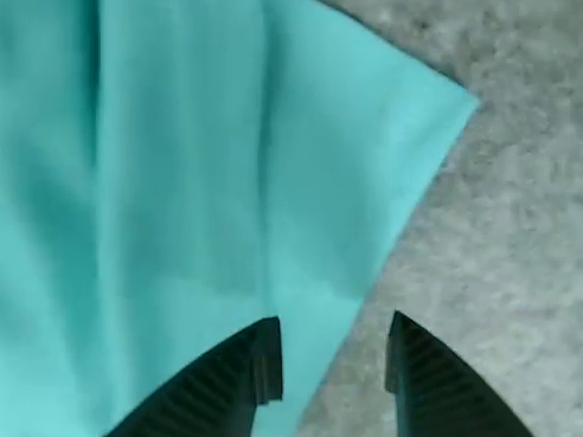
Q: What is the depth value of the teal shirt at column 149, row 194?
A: around 0.129 m
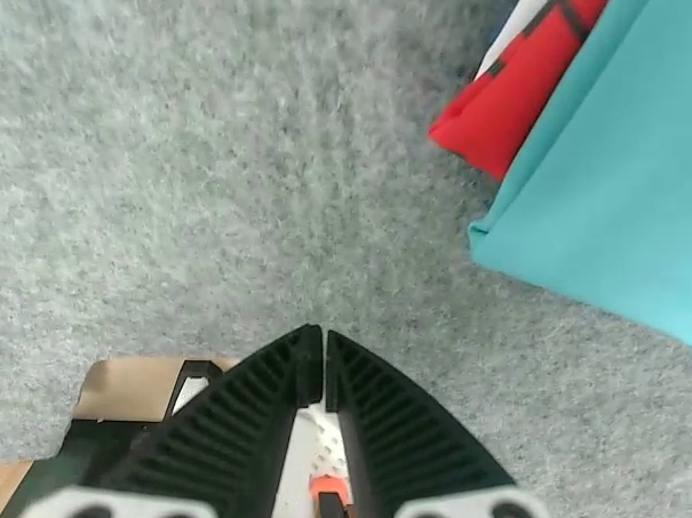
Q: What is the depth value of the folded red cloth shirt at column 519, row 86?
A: around 0.120 m
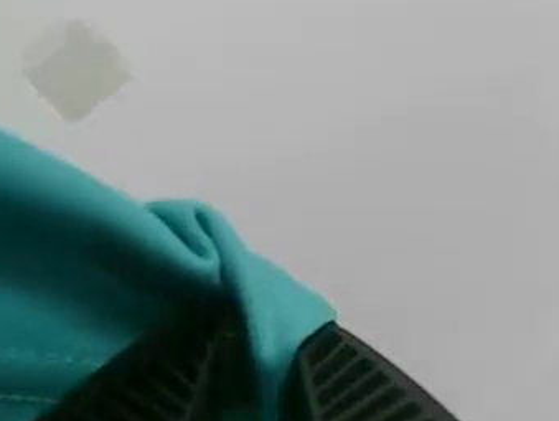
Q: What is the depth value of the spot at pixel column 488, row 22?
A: around 0.494 m
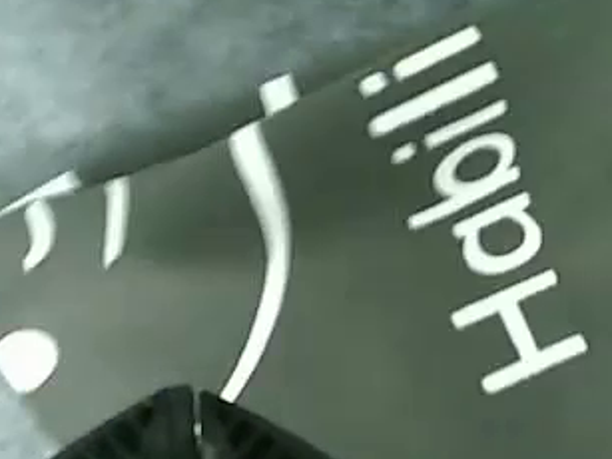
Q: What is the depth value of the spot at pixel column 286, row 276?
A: around 0.152 m
